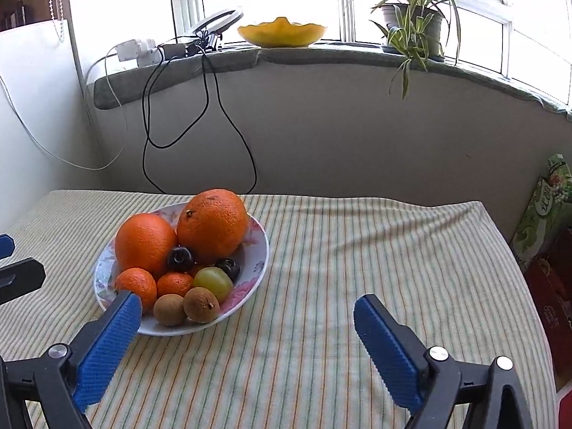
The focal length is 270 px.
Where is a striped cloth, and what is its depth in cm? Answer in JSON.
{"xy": [269, 410], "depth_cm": 15.6}
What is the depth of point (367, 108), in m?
0.45
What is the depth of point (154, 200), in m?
0.40
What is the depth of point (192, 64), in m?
0.47
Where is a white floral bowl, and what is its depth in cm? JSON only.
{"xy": [251, 254], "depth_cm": 25.6}
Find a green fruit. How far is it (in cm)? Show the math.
Pixel: (210, 278)
Opposite edges: (197, 272), (230, 292)
Size in the image = √((230 - 197)² + (292 - 272)²) = 39 px
Real size ≈ 3.0 cm
Distance from the camera = focal length × real size / size in the image = 270 × 3.0 / 39 = 20.8 cm
